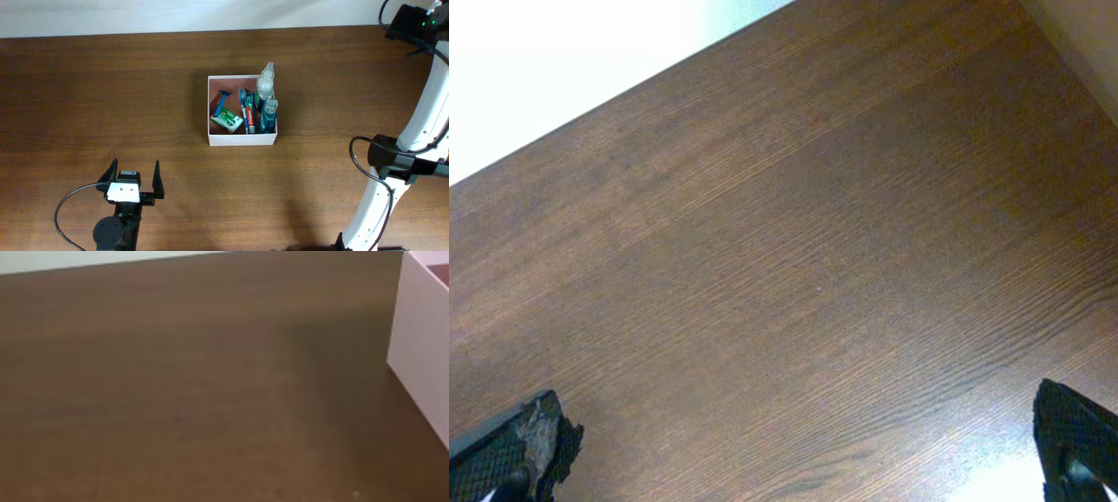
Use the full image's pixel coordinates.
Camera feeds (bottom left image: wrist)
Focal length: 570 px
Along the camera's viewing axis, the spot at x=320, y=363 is four hundred forty-four millimetres out.
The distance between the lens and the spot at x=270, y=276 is five hundred seventy-three millimetres.
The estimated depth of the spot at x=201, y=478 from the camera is three hundred forty-seven millimetres.
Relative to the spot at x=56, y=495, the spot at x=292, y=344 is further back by one hundred thirty-two millimetres.
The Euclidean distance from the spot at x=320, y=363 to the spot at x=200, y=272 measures one hundred ninety-eight millimetres.
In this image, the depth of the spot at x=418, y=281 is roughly three hundred seventy-three millimetres.
